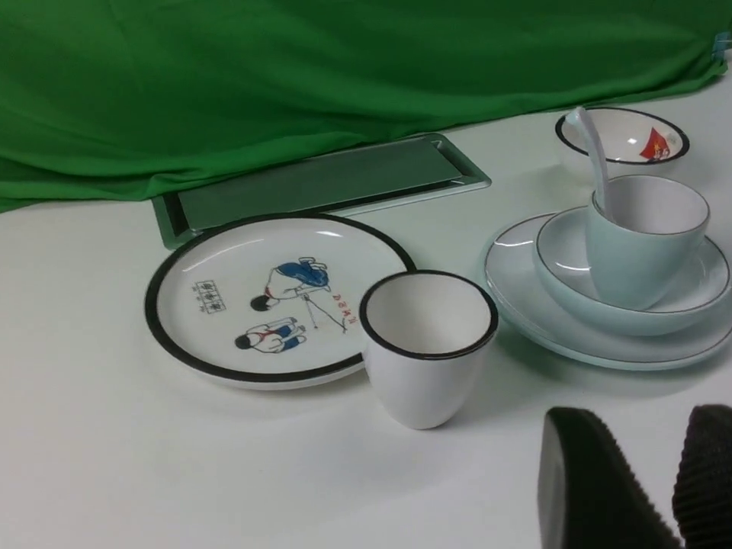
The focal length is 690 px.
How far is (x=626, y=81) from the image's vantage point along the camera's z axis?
78.6 cm

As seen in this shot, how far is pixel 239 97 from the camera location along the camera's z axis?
629mm

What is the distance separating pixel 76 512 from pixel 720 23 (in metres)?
0.827

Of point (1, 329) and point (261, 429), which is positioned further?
point (1, 329)

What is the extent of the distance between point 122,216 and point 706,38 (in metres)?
0.680

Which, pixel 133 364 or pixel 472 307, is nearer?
pixel 472 307

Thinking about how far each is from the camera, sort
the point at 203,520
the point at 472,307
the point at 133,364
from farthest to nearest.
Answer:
the point at 133,364
the point at 472,307
the point at 203,520

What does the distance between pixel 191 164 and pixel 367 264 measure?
212mm

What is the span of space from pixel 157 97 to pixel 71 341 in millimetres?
240

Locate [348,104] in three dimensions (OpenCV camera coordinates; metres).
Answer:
(-0.017, -0.164, 0.667)

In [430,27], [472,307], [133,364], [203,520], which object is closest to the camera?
[203,520]

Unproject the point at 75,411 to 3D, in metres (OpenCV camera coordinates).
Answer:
(-0.174, 0.082, 0.416)

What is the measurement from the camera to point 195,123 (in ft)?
2.056

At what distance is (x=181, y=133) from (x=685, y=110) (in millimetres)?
542

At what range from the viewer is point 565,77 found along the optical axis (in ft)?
2.492

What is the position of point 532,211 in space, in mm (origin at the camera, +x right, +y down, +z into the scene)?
(145, -55, 598)

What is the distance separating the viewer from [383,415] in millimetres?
411

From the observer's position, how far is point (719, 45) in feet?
2.678

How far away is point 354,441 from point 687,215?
0.848ft

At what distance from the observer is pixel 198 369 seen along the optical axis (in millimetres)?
410

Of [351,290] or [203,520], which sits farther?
[351,290]

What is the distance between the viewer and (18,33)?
0.537m

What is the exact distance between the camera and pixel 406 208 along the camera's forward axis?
0.601 meters
